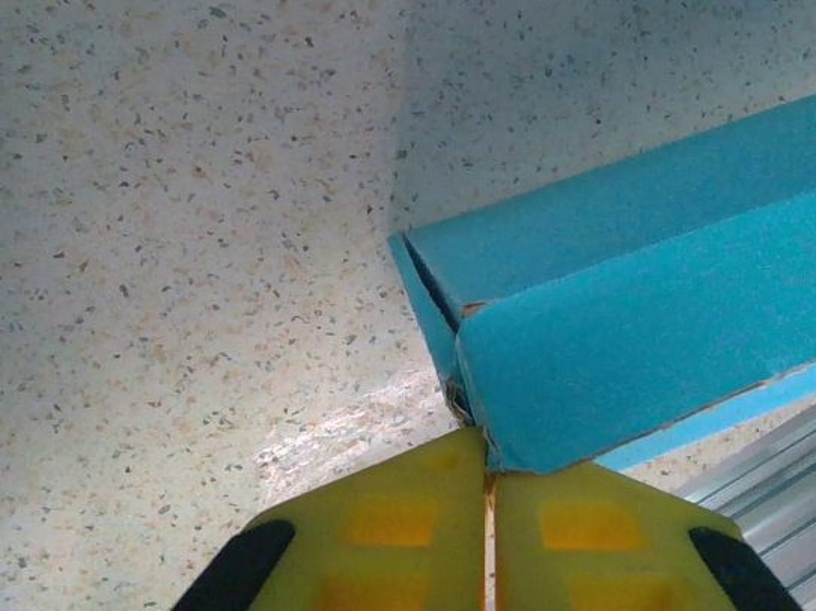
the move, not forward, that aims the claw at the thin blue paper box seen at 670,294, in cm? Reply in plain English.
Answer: Move the gripper 3.0 cm right and 2.2 cm up.
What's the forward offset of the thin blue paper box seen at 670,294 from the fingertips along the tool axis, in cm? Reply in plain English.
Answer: Roughly 1.6 cm.
